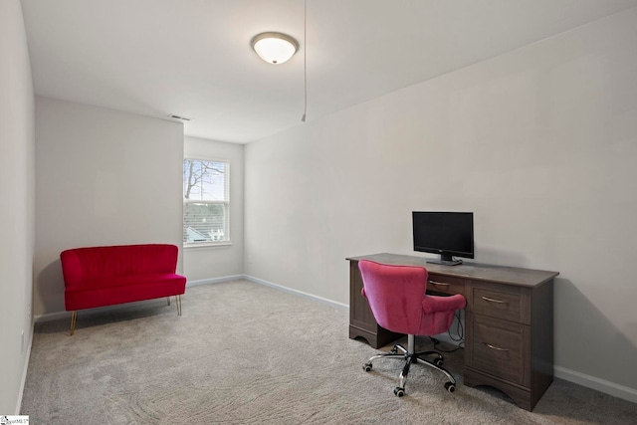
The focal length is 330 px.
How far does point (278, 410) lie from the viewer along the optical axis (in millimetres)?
2170

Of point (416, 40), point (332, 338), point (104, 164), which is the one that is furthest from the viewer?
point (104, 164)

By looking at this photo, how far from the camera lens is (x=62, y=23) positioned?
2469 mm

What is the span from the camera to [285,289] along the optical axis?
543 centimetres

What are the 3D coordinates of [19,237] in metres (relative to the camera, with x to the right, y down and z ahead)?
(-2.15, 0.18, 2.36)

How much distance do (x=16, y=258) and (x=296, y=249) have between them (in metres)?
3.50

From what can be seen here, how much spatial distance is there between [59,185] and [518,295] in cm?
506

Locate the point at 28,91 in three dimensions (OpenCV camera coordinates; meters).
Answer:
(-2.69, -1.12, 3.04)

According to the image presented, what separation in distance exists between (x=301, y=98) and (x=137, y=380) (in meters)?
3.26

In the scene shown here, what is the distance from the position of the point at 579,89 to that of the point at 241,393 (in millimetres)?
3428

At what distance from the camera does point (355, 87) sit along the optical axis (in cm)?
366

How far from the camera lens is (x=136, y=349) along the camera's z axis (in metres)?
3.15

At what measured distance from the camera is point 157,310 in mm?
4500

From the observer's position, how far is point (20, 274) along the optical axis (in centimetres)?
238

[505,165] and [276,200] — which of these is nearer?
[505,165]

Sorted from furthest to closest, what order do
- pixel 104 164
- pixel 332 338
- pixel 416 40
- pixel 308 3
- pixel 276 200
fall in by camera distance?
1. pixel 276 200
2. pixel 104 164
3. pixel 332 338
4. pixel 416 40
5. pixel 308 3

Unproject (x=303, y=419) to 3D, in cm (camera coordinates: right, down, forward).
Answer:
(-10, 131, 208)

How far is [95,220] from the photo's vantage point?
4371mm

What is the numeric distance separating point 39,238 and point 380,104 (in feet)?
14.6

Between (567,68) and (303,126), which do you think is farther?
(303,126)

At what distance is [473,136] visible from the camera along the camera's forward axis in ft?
10.3

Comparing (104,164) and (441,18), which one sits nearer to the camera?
(441,18)

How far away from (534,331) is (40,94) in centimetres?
558
